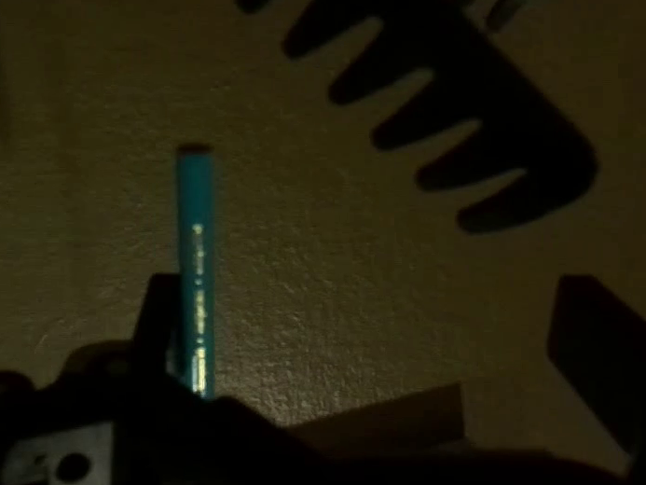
### how far away is the point at <254, 224> from the camera in this shot
Relative to the camera, the point at <254, 224> sits at a depth of 12.1 inches.

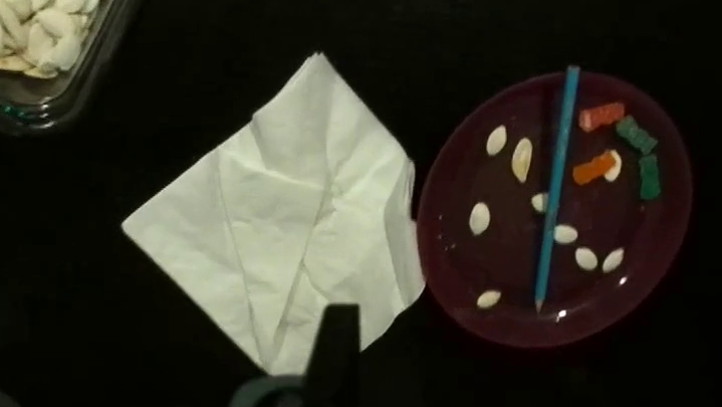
### how far away is the purple plate at pixel <509, 262> from the camera in this shot
Relative to the camera, the purple plate at pixel <509, 262> sits at a depth of 19.4 inches.

